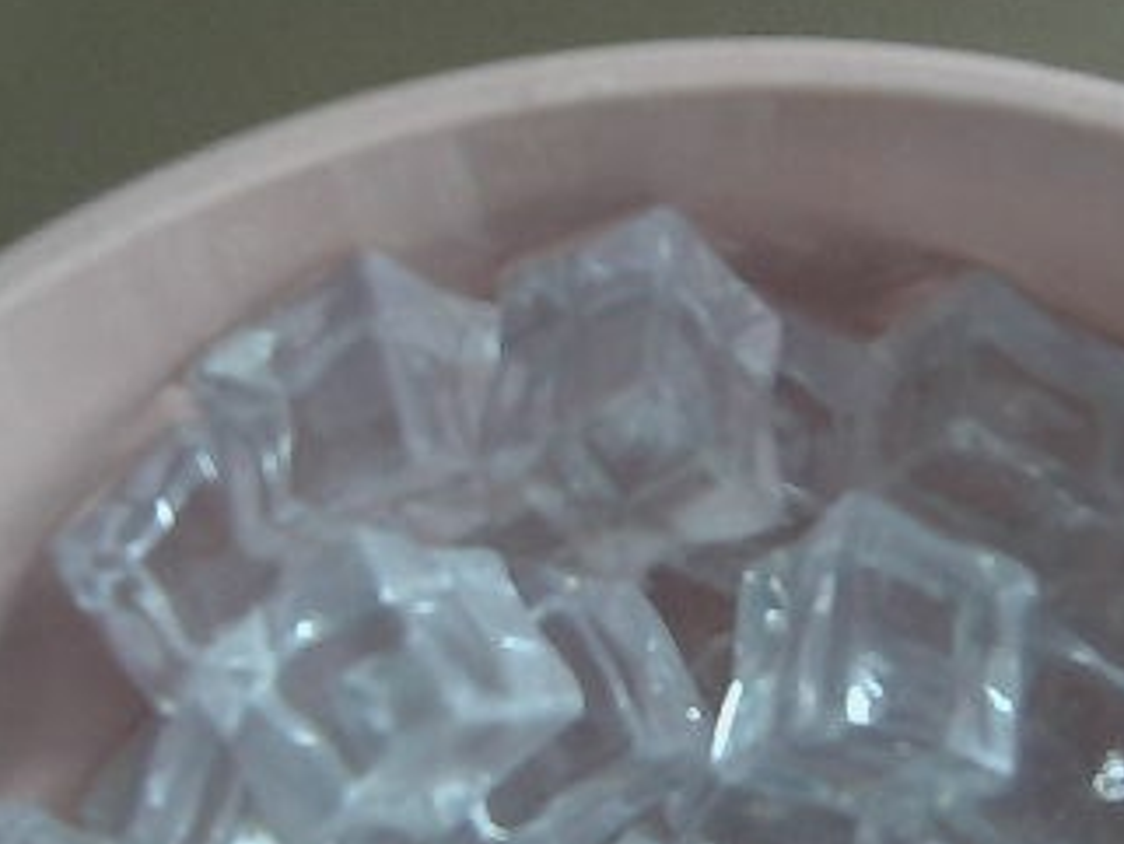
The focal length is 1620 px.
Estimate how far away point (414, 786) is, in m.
0.15
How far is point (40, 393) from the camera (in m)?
0.13
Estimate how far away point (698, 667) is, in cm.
15.4
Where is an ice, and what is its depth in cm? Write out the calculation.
Position in the image: (880, 632)
Edges: (739, 626), (1021, 662)
Apparent size = √((1021 - 739)² + (662 - 626)²) = 284 px
Actual size ≈ 2.7 cm
Distance from the camera = focal length · actual size / apparent size = 1620 · 2.7 / 284 = 15.4 cm
